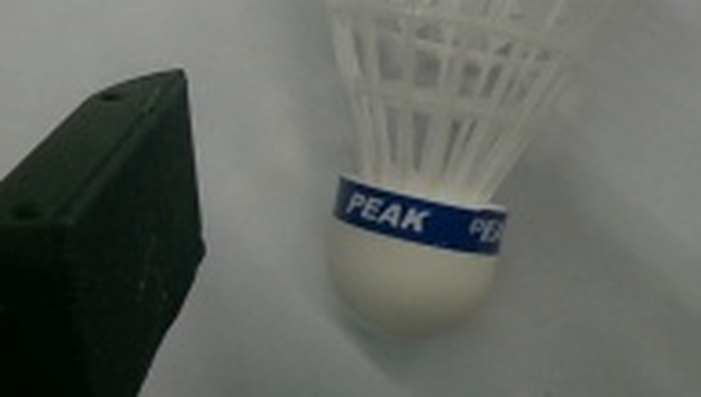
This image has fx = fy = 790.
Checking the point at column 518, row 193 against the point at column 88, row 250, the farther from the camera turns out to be the point at column 518, row 193.
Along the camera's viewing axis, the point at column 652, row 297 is 13.0 cm out.
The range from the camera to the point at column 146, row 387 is 13.7 cm.
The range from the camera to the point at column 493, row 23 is 9.0 cm.
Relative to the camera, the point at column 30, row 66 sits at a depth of 15.2 cm.
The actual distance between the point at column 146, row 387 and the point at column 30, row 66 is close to 6.4 cm.
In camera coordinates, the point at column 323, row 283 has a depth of 13.7 cm.
